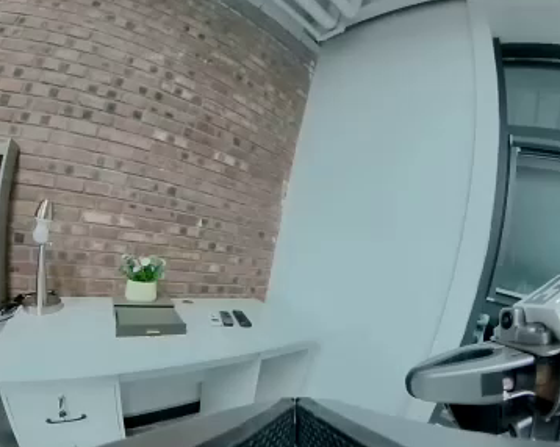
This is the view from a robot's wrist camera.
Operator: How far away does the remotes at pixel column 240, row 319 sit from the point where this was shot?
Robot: 96.0 cm
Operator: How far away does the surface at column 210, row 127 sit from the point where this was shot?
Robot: 122.3 cm
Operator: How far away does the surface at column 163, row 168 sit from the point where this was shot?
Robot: 108.1 cm
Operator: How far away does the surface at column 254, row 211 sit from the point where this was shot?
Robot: 143.0 cm
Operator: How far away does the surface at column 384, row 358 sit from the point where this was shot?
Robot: 87.4 cm
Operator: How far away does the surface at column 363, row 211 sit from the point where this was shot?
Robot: 115.2 cm
